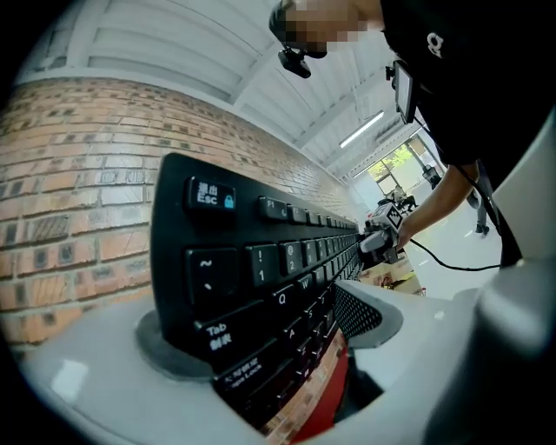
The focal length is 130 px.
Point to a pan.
I don't see any pan in this image.
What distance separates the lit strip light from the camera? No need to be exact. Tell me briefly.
Roughly 2.2 metres.
